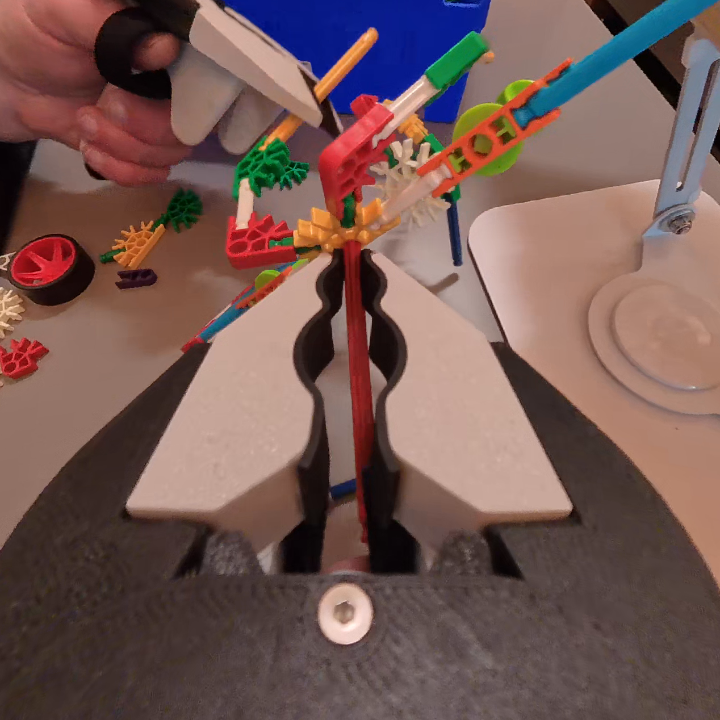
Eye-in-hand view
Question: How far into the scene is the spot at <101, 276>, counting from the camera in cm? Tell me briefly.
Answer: Estimated at 28.8 cm.

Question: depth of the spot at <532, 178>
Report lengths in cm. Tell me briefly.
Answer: Looks like 31.3 cm.

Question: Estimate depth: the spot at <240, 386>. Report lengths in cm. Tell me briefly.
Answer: About 8.4 cm from the camera.

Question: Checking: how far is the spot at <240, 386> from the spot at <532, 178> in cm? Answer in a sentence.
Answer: I get 30.3 cm.

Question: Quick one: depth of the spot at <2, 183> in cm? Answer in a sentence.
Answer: Its depth is about 30.5 cm.

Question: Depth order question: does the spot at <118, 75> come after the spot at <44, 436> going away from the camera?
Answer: No.

